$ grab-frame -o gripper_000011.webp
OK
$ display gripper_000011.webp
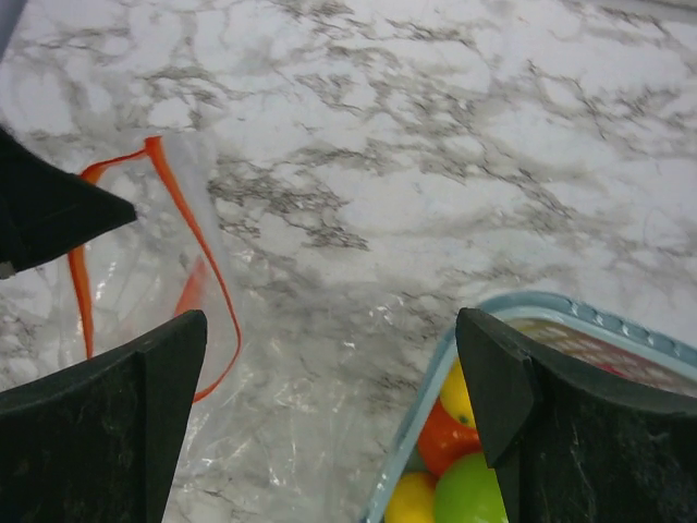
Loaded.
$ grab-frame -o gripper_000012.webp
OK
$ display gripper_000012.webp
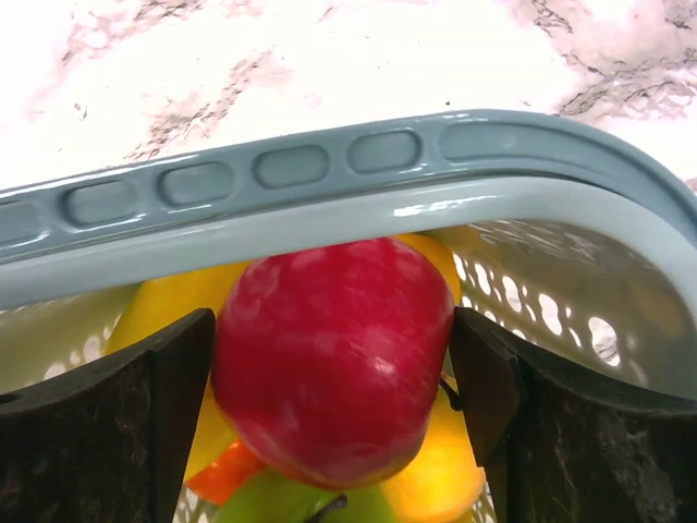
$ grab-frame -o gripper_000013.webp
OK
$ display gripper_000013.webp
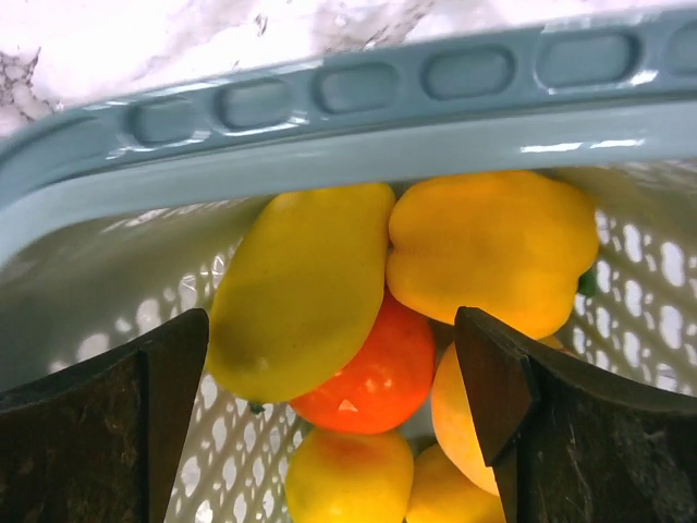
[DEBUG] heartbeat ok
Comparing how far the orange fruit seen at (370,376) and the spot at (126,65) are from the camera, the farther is the spot at (126,65).
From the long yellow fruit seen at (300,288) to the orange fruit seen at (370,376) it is 6 cm.
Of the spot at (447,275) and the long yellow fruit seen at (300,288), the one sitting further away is the spot at (447,275).
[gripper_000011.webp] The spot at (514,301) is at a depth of 26 cm.
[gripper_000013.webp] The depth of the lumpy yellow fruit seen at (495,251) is 16 cm.
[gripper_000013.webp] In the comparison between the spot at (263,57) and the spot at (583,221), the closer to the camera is the spot at (583,221).
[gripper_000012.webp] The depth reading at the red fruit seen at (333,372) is 11 cm.
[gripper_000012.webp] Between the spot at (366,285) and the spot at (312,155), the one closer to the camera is the spot at (312,155).
